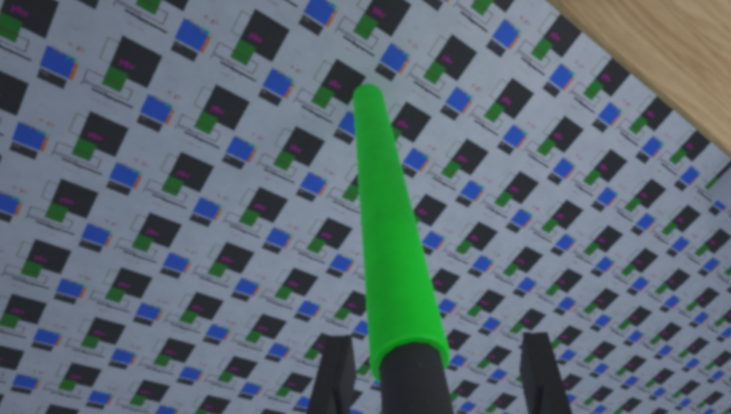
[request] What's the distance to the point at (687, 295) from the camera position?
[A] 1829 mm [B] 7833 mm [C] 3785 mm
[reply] [A] 1829 mm
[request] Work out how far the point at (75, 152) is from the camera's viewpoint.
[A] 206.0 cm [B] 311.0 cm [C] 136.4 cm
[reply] [C] 136.4 cm
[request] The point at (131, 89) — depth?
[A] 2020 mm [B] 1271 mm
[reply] [B] 1271 mm
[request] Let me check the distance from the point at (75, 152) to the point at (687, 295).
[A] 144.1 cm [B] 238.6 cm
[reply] [B] 238.6 cm
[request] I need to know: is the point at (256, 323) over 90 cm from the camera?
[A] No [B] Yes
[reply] [B] Yes
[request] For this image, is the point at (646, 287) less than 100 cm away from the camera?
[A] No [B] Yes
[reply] [A] No
